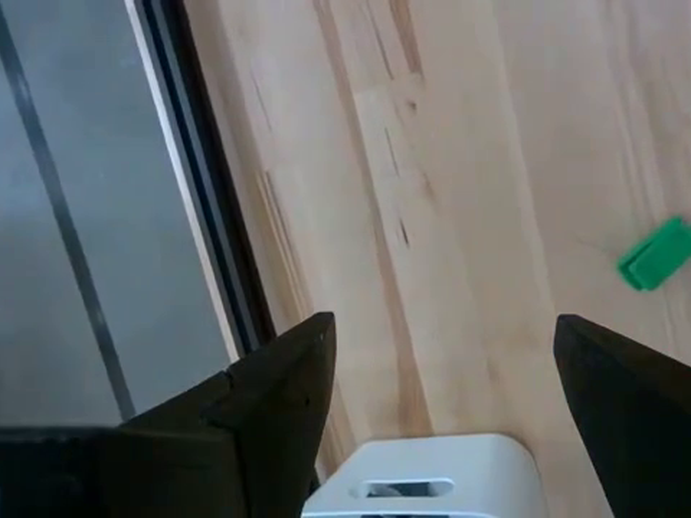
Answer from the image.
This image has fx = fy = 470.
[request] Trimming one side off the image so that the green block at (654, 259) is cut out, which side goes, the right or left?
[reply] right
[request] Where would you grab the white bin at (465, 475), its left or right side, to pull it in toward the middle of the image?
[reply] left
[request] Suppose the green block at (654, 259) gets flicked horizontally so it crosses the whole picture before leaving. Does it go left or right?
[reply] left
